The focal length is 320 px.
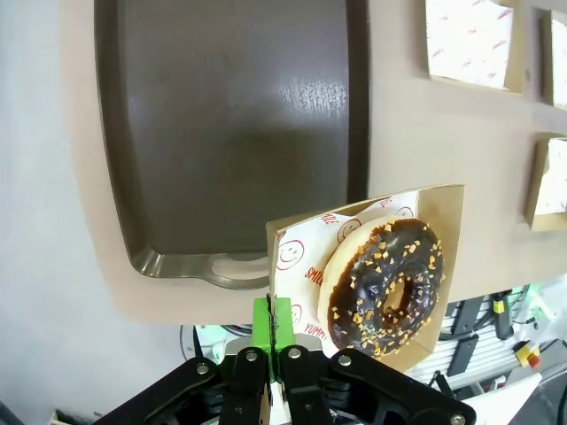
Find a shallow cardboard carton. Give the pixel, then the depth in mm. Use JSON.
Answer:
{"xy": [442, 207], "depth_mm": 176}

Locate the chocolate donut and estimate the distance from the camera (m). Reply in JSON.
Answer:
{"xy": [390, 289], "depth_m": 0.168}

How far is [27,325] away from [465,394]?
2378mm

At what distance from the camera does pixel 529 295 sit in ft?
2.195

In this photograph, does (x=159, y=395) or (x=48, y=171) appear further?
(x=48, y=171)

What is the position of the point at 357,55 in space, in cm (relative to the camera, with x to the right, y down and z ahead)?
(7.8, -16.8, 30.0)

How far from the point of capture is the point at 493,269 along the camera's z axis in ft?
1.438

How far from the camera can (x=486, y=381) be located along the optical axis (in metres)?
0.835

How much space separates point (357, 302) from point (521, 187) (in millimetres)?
399

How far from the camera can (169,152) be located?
340 mm

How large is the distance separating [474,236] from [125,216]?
18.48 inches

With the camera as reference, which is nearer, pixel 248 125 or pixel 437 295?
pixel 437 295

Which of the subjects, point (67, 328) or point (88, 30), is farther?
point (67, 328)

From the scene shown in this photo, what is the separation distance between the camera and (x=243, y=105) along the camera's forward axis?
1.064ft

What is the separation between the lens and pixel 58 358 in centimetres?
163.9

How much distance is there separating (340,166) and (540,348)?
991 millimetres

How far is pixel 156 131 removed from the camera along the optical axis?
330mm

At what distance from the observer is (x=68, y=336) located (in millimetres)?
1552

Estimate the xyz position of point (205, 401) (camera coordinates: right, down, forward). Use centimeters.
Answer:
(-2.5, 5.9, 8.8)
